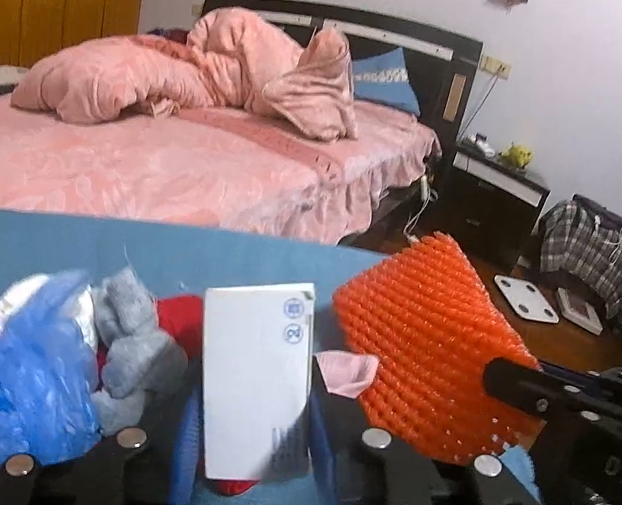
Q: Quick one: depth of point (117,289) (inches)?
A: 5.8 in
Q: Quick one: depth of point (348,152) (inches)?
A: 38.6 in
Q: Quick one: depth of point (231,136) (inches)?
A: 32.4 in
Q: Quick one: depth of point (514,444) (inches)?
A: 5.4 in
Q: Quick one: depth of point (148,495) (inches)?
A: 2.3 in
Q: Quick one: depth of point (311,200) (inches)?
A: 31.1 in
